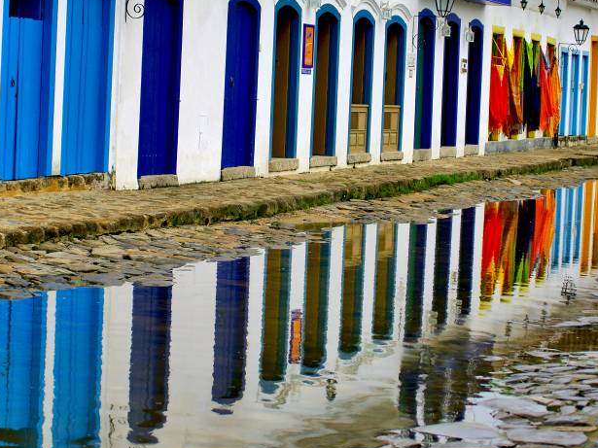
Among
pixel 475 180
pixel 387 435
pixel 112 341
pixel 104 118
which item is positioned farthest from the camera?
pixel 475 180

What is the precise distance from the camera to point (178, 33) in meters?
17.9

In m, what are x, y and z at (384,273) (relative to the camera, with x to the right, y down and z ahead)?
(0.66, 0.38, 11.35)

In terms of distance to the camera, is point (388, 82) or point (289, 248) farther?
point (388, 82)

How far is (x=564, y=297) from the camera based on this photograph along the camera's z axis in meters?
10.3

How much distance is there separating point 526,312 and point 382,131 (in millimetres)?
16061

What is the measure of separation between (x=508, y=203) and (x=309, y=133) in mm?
4082

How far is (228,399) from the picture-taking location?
21.6ft

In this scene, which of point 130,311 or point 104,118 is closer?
point 130,311

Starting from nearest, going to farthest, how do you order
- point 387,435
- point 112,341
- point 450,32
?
point 387,435 → point 112,341 → point 450,32

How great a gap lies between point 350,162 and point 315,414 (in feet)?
57.3

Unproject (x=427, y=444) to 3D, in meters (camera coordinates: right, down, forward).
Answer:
(0.51, 0.87, 5.87)

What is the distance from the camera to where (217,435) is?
5879 millimetres

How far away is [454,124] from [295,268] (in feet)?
60.4

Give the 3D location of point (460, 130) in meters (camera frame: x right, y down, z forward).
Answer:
(3.23, -1.87, 29.67)

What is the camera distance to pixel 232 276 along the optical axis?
10.7 m

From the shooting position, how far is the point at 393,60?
86.6ft

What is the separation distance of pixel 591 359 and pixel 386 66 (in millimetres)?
18741

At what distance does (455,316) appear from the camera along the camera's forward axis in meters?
9.29

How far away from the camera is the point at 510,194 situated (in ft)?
68.5

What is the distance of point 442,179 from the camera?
22500 mm

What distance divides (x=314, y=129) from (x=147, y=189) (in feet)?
21.2

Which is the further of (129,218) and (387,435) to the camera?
(129,218)
